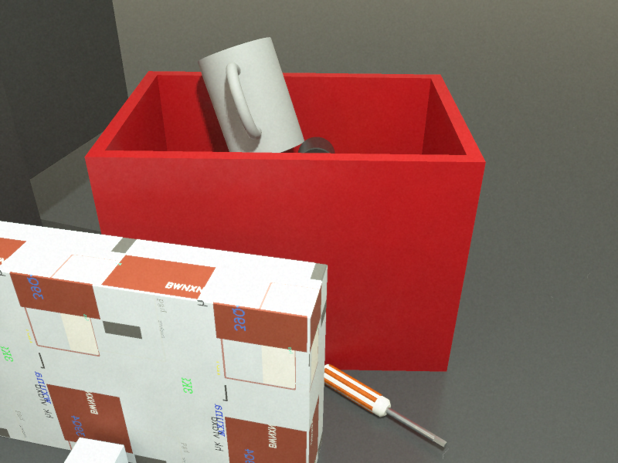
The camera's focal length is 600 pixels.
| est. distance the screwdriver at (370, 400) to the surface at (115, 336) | 229 mm |
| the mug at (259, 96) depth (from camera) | 545 mm |
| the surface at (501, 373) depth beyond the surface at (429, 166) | 116 mm |
